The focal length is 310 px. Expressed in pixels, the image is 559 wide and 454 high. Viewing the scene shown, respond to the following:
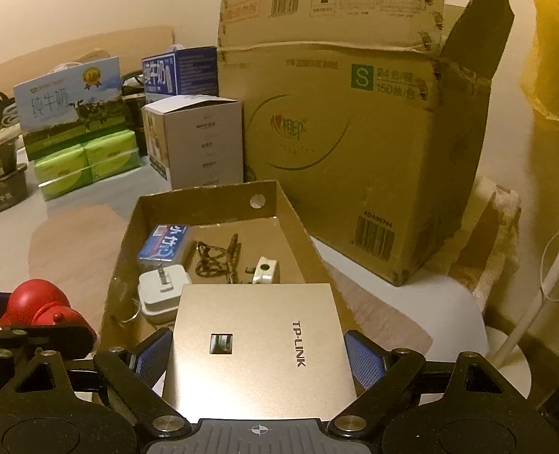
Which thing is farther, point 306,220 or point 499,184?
point 499,184

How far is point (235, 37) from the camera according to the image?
1.428ft

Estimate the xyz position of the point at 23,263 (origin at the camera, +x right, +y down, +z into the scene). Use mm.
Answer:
(-423, 48, 383)

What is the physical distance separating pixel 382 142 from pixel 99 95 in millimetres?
661

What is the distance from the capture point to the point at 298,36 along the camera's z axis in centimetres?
34.1

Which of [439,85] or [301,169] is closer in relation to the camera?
[439,85]

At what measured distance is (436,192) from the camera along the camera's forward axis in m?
0.335

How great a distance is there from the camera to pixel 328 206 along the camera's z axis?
1.353ft

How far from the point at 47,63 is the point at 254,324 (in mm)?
1922

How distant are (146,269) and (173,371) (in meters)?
0.275

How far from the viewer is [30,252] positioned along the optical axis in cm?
40.9

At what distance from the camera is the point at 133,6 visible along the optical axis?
4.649ft

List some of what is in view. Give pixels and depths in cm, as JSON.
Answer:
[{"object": "flat gold TP-LINK box", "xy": [260, 346], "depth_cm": 12.5}]

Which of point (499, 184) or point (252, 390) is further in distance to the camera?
point (499, 184)

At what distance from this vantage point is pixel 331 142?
36.9cm

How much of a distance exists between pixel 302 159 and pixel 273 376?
343mm

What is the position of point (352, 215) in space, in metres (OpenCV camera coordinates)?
(0.093, -0.016, 0.385)

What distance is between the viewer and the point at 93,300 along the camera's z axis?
1.081ft
